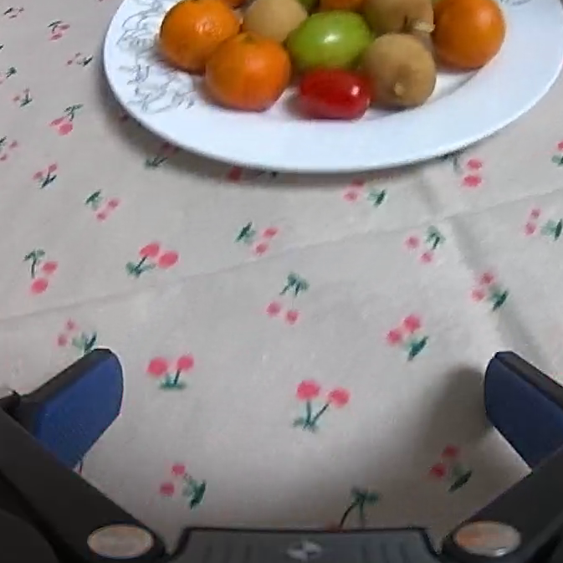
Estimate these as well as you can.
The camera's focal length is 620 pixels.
Horizontal direction for moving the cherry tomato at pixel 327,93 to the white plate at pixel 471,104? (left/right)
Answer in JSON.
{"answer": "right"}
Please say whether the white plate at pixel 471,104 appears left or right of the orange at pixel 248,70 in the photo. Answer in JSON.
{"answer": "right"}
Is the cherry tomato at pixel 327,93 narrow enough for gripper fingers that max out at 40mm? Answer in JSON.
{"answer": true}
